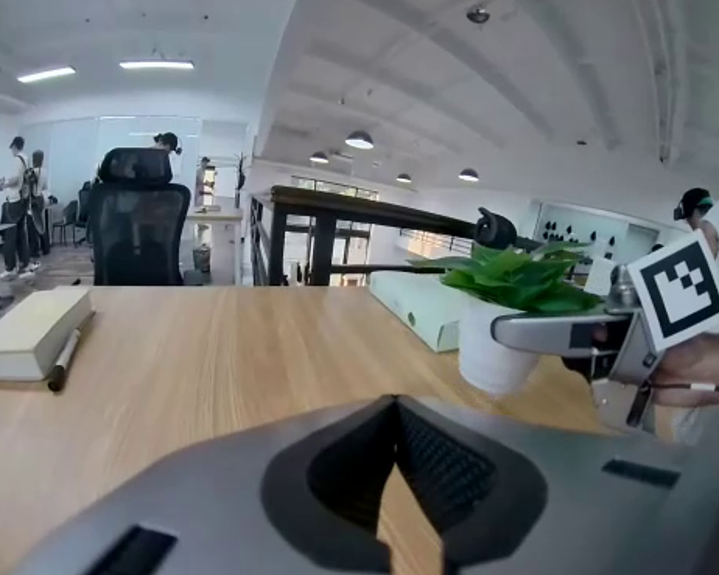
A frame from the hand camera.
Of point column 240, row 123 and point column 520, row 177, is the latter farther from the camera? Yes
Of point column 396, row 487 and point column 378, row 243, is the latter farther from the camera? Yes
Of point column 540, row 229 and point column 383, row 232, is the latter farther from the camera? Yes
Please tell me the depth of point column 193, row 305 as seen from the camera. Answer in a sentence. The depth is 0.45 meters.
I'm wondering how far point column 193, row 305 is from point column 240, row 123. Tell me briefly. ~5.15 meters
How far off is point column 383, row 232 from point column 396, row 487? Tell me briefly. Best guess: 8.99 meters.
